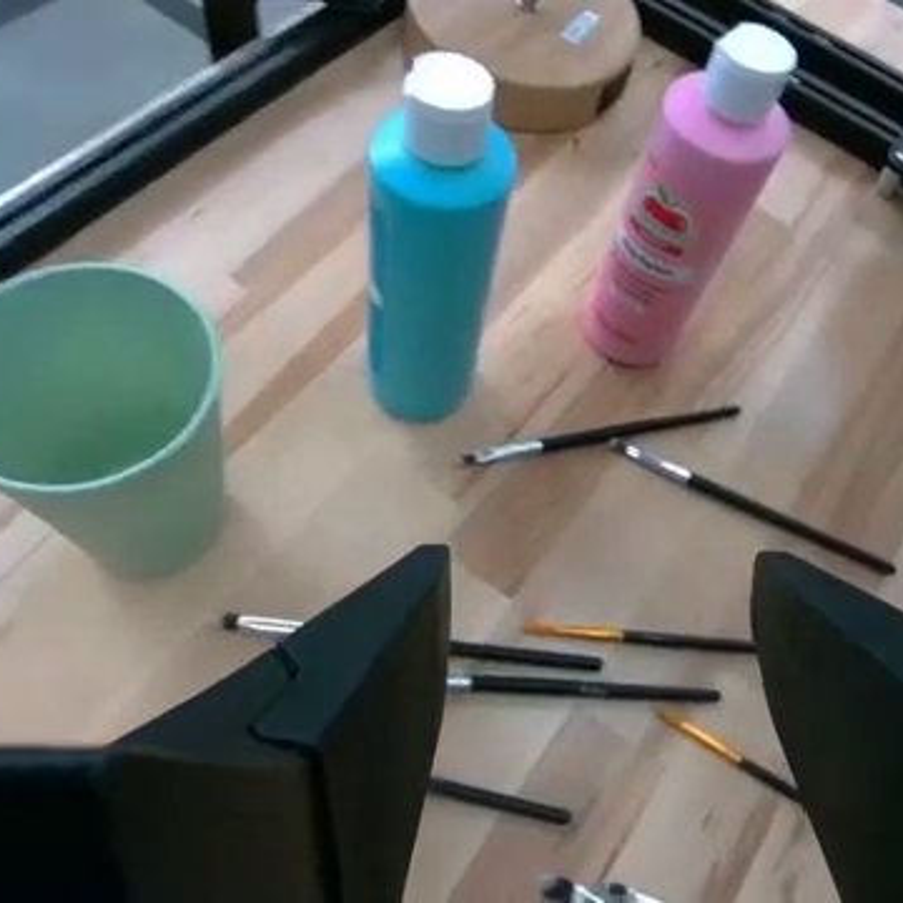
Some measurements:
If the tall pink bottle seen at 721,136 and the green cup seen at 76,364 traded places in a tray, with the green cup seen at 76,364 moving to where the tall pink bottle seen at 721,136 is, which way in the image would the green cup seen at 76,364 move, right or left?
right
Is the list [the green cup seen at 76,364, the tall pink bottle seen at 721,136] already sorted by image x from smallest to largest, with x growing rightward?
yes
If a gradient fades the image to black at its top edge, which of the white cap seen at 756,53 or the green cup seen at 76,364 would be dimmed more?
the white cap
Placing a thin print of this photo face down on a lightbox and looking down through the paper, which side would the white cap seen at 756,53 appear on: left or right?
left
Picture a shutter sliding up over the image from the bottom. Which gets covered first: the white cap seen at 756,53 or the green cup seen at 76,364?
the green cup
